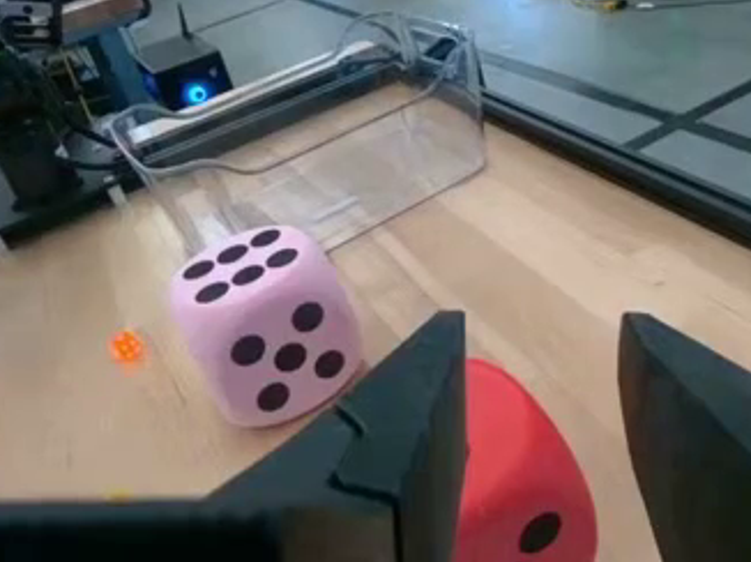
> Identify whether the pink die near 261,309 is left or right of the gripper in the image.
left
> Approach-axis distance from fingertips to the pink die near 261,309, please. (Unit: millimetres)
229mm
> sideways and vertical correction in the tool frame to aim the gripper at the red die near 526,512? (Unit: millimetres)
4mm to the right; 117mm down
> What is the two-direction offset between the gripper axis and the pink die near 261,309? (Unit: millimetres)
117mm to the left; 114mm down
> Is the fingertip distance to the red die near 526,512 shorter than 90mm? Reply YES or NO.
NO
